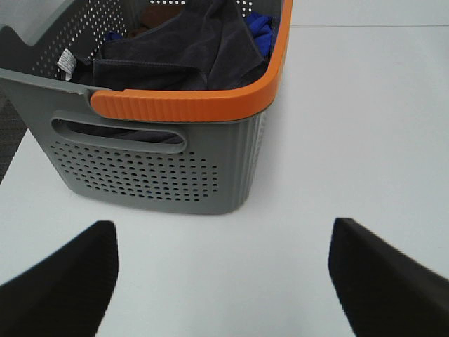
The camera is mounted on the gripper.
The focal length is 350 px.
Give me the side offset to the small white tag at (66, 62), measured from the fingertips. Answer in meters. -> The sideways correction needed to align the end effector with the small white tag at (66, 62) is 0.178 meters to the left.
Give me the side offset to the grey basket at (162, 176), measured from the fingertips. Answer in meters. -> The sideways correction needed to align the end effector with the grey basket at (162, 176) is 0.058 meters to the left.
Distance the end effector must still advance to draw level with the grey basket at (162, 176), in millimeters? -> The approach-axis offset between the TCP and the grey basket at (162, 176) is 216 millimeters.
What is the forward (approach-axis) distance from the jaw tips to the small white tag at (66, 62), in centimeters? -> Counting only the direction the gripper points, the small white tag at (66, 62) is ahead of the jaw tips by 32.0 centimeters.
